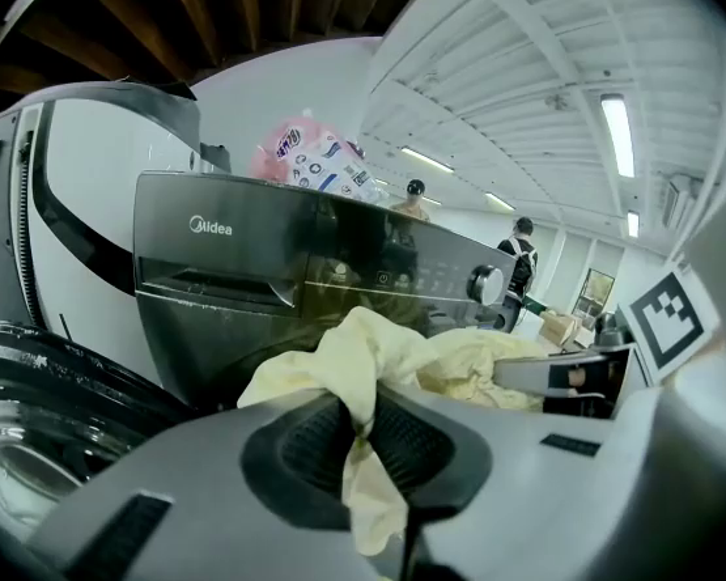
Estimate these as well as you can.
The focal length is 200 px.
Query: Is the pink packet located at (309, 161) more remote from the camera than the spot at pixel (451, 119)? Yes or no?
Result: No
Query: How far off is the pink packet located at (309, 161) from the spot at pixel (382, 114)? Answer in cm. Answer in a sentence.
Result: distance from the spot at pixel (382, 114) to the pink packet located at (309, 161) is roughly 320.9 centimeters
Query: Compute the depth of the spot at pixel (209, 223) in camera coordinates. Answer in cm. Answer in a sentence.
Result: The depth of the spot at pixel (209, 223) is 15.3 centimeters.
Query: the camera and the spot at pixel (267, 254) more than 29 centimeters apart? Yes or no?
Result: No
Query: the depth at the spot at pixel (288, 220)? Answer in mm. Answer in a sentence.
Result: The camera sees the spot at pixel (288, 220) at a depth of 174 millimeters.
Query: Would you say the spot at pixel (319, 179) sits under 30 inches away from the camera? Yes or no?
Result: Yes
